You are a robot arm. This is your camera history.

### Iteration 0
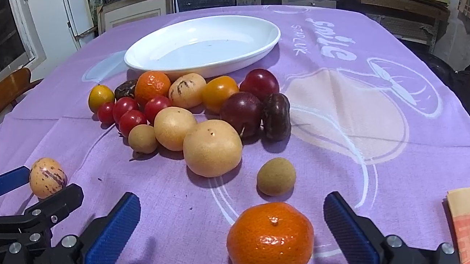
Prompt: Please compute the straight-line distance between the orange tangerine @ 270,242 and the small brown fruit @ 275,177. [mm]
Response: Around 59 mm.


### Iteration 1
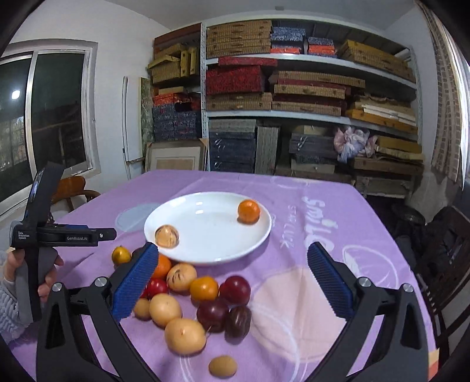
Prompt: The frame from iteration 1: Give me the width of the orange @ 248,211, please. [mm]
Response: About 48 mm.

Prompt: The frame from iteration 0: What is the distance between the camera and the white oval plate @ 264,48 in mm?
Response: Close to 268 mm.

